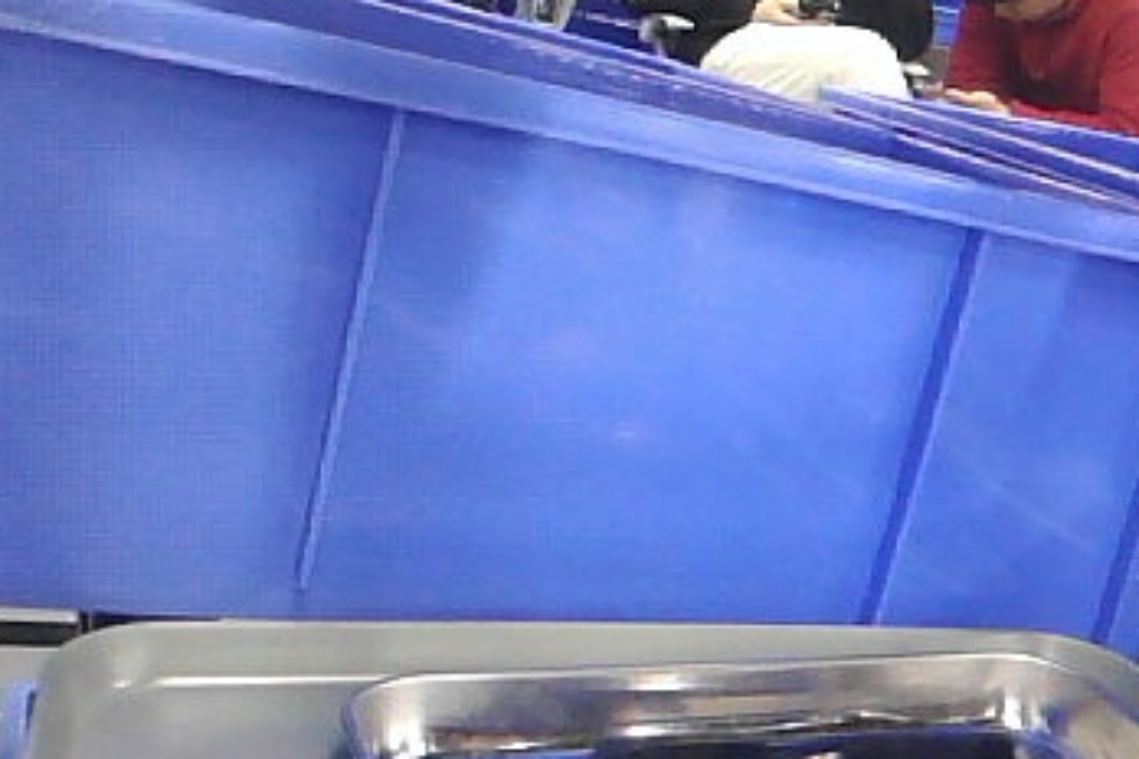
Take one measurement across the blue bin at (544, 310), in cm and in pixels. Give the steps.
Physical size ≈ 16.9 cm
Edge pixels: (526, 618), (558, 89)
Apparent size = √((558 - 526)² + (618 - 89)²) = 530 px
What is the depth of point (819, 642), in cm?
55.2
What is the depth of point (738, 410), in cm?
53.4
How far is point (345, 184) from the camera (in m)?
0.450
